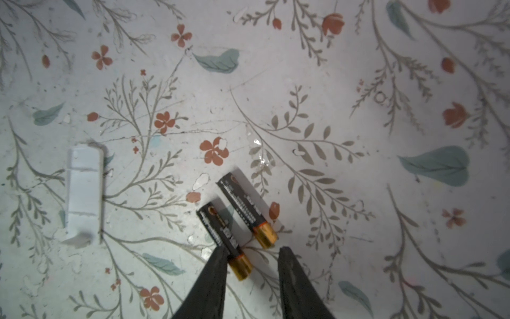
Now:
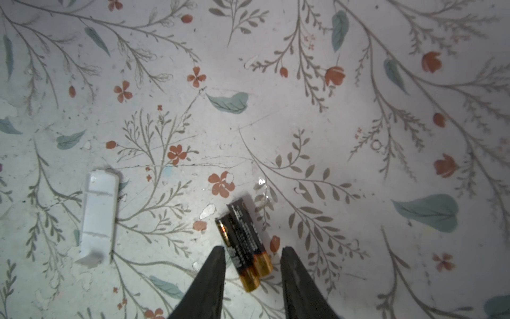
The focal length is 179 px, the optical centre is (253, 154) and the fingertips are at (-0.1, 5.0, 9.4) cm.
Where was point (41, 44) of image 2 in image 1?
[9, 11]
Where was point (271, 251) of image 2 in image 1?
[271, 218]
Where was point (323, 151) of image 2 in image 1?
[323, 107]
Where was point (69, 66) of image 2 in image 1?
[40, 33]
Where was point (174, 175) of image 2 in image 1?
[163, 145]
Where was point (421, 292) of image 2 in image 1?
[430, 251]
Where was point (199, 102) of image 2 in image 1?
[186, 64]
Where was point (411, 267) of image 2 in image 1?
[420, 225]
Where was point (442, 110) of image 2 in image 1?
[451, 55]
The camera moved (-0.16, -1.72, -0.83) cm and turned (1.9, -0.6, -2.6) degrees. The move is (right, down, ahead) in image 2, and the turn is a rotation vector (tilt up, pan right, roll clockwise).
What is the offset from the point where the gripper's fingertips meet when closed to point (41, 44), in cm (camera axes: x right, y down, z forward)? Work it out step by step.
Same point in image 1: (9, 11)
Lens distortion: small
With the camera's turn undone = (9, 11) rotated by (-1.9, 0.6, 2.6) degrees = (27, 12)
Shift in y = 12 - 44 = -32 px
Pixels from centre = 12 - 154 = -142 px
Depth = (focal length * move down - pixels from centre * move ahead) / shift = (179 * (-1.72) - (-142) * (-0.83)) / (-32) = (-307.88 - 117.86) / (-32) = -425.74 / (-32) = 13.3 cm
Right of the camera ≈ -15.8 cm
Down from the camera ≈ -7.7 cm
Offset = (right, down, depth) - fingertips = (-15.8, -7.7, 13.3) - (-0.1, 5.0, 9.4) = (-15.7, -12.7, 3.9) cm
If I closed now, would that point be between the fingertips? no
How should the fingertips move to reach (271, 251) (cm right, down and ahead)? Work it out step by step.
Same point in image 1: (271, 218)
Lens distortion: small, but non-square pixels can throw off triangulation
Depth ≈ 11.0 cm
Right of the camera ≈ 1.2 cm
Down from the camera ≈ 5.6 cm
Offset = (right, down, depth) - fingertips = (1.2, 5.6, 11.0) - (-0.1, 5.0, 9.4) = (1.3, 0.6, 1.6) cm
If I closed now, would that point be between the fingertips? maybe
